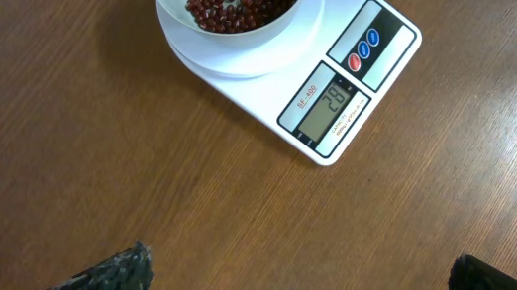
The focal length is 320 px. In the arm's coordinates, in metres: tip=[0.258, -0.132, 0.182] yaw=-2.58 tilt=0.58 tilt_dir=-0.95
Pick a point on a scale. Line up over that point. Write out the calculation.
Scale: pixel (310, 80)
Spot straight below the gripper: (312, 221)
Offset right in the image ≈ -0.002 m
Offset up in the image ≈ 0.122 m
Image right, in the arm's axes = (cos(yaw), sin(yaw)) = (cos(-2.58), sin(-2.58)) = (-0.846, -0.533)
Image up, in the arm's axes = (-sin(yaw), cos(yaw)) = (0.533, -0.846)
Move = offset right × image right + offset up × image up = -0.002 × (-0.846, -0.533) + 0.122 × (0.533, -0.846) = (0.067, -0.102) m
New position = tip + move = (0.258, -0.132) + (0.067, -0.102) = (0.325, -0.234) m
Length of the move = √(0.067² + (-0.102)²) = 0.122 m
Lined up to begin with (within 0.02 m)? 0.122 ≥ 0.02, so no
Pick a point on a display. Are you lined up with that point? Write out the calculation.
Display: pixel (335, 99)
Spot straight below the gripper: (312, 221)
Offset right in the image ≈ 0.019 m
Offset up in the image ≈ 0.106 m
Image right, in the arm's axes = (cos(yaw), sin(yaw)) = (cos(-2.58), sin(-2.58)) = (-0.846, -0.533)
Image up, in the arm's axes = (-sin(yaw), cos(yaw)) = (0.533, -0.846)
Move = offset right × image right + offset up × image up = 0.019 × (-0.846, -0.533) + 0.106 × (0.533, -0.846) = (0.040, -0.100) m
New position = tip + move = (0.258, -0.132) + (0.040, -0.100) = (0.298, -0.232) m
Length of the move = √(0.040² + (-0.100)²) = 0.108 m
Lined up (within 0.02 m)? 0.108 ≥ 0.02, so no
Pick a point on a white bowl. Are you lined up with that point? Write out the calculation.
White bowl: pixel (266, 33)
Spot straight below the gripper: (312, 221)
Offset right in the image ≈ -0.033 m
Offset up in the image ≈ 0.143 m
Image right, in the arm's axes = (cos(yaw), sin(yaw)) = (cos(-2.58), sin(-2.58)) = (-0.846, -0.533)
Image up, in the arm's axes = (-sin(yaw), cos(yaw)) = (0.533, -0.846)
Move = offset right × image right + offset up × image up = -0.033 × (-0.846, -0.533) + 0.143 × (0.533, -0.846) = (0.104, -0.103) m
New position = tip + move = (0.258, -0.132) + (0.104, -0.103) = (0.362, -0.235) m
Length of the move = √(0.104² + (-0.103)²) = 0.146 m
Lined up (within 0.02 m)? 0.146 ≥ 0.02, so no
